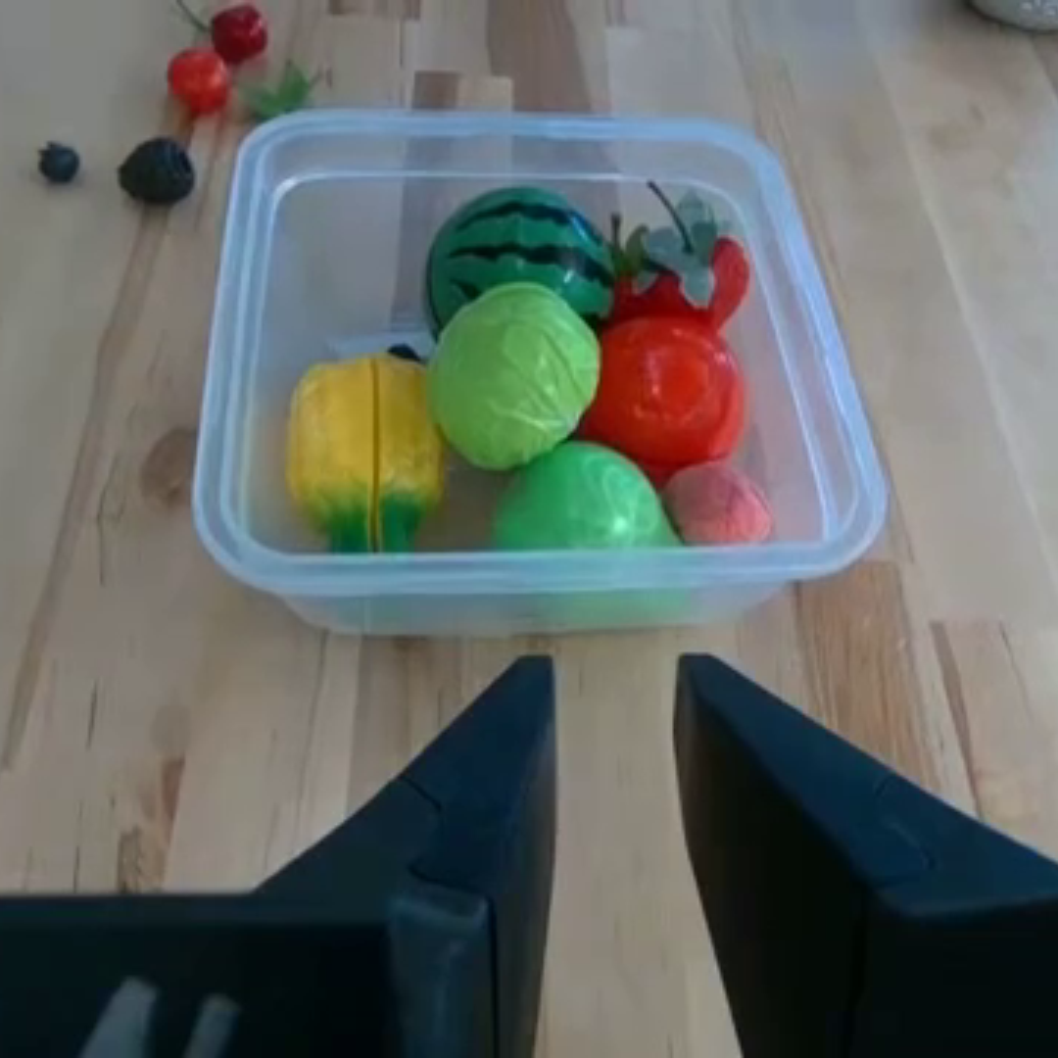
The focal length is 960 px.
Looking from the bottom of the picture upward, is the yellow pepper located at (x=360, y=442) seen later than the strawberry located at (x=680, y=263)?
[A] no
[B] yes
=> A
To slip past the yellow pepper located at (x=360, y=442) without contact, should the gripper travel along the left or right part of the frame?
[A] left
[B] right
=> B
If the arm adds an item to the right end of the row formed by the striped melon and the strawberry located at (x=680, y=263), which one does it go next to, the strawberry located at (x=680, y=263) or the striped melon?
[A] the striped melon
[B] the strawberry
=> B
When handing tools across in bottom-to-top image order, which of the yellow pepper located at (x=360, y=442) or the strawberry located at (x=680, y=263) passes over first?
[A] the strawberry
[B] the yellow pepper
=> B
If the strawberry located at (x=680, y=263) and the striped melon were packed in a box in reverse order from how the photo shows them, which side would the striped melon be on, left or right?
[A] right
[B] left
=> A
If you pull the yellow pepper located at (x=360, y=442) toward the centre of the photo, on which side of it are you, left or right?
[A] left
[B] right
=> B
